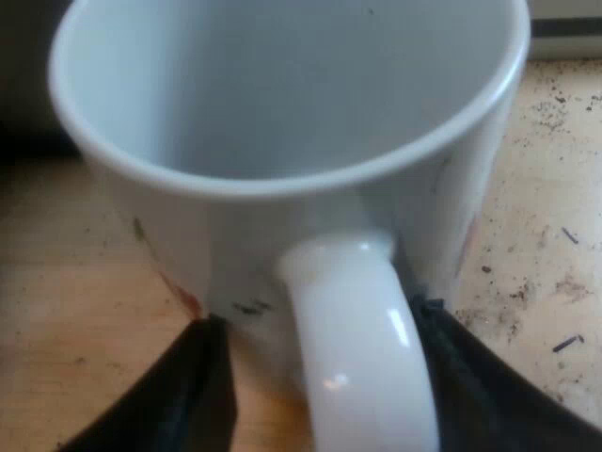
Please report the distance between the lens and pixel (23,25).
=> 6.9 inches.
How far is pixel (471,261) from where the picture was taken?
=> 7.0 inches.
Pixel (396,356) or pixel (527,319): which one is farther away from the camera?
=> Pixel (527,319).
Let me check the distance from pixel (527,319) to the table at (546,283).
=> 0.5 inches.
